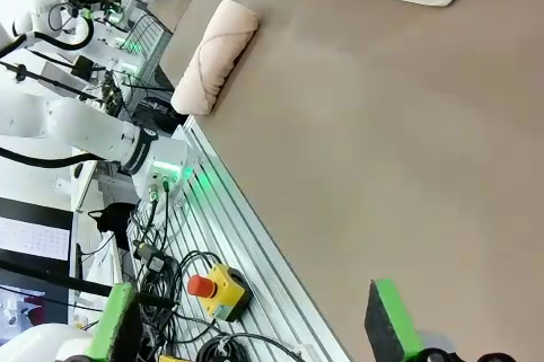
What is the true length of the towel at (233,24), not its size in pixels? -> My estimate is 215 mm.
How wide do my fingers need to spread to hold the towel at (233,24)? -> About 70 mm.
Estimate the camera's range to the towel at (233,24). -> Close to 661 mm.
